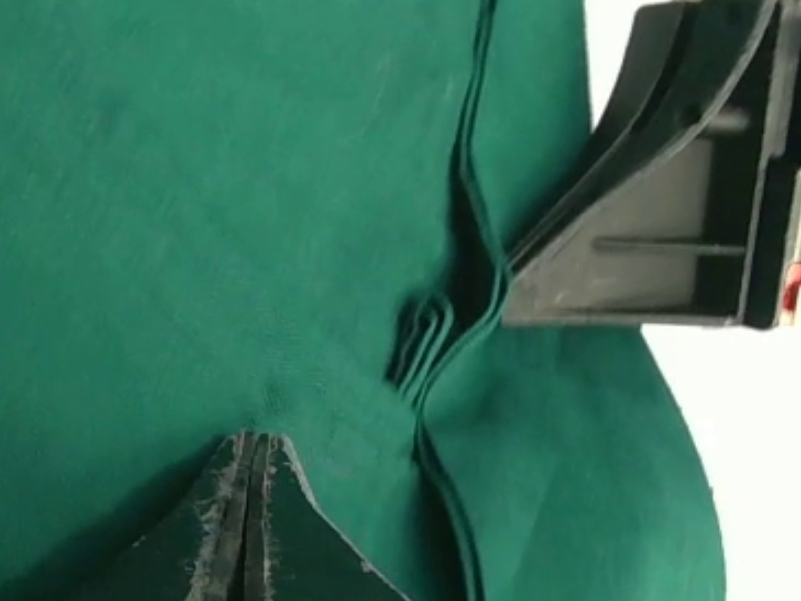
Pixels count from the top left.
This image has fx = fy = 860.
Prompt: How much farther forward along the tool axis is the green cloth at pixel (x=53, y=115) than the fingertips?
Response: 2.9 centimeters

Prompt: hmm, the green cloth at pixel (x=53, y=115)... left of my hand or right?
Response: Left

